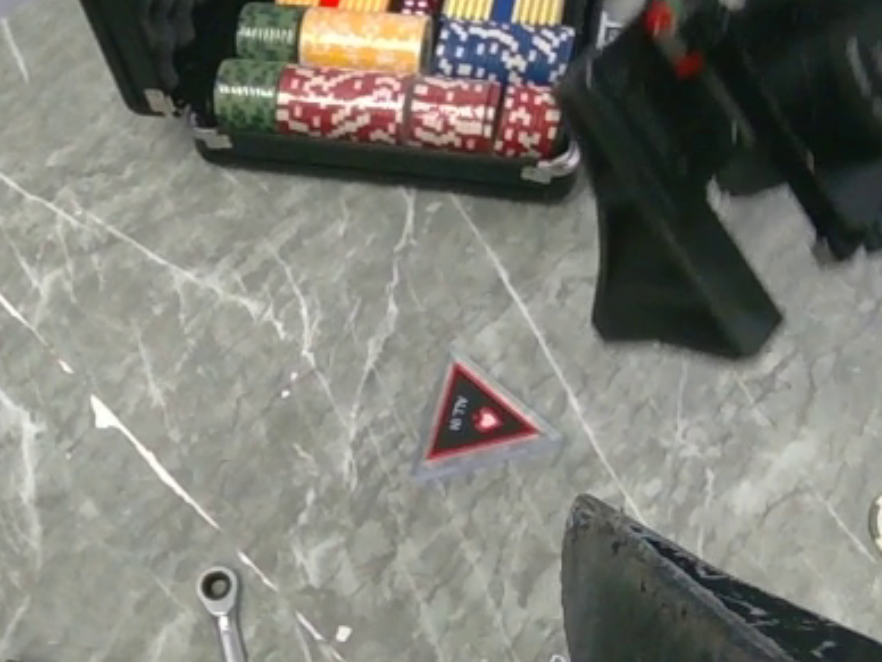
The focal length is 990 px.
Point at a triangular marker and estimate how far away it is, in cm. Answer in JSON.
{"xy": [483, 428], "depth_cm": 45.8}
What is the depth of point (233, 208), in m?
0.541
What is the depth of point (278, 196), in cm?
54.0
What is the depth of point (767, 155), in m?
0.280
